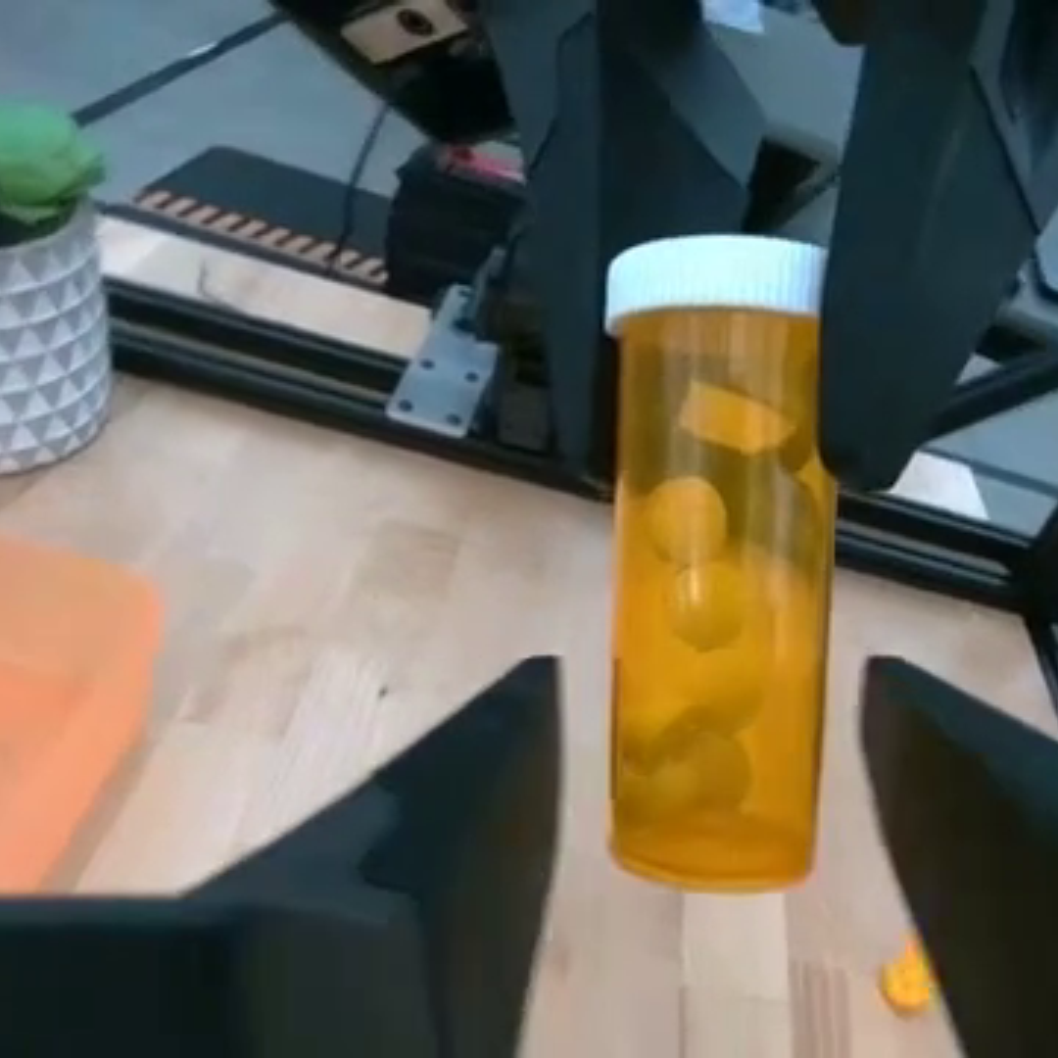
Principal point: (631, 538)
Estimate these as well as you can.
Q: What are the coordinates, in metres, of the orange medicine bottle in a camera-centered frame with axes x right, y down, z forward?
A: (0.008, -0.021, 0.089)
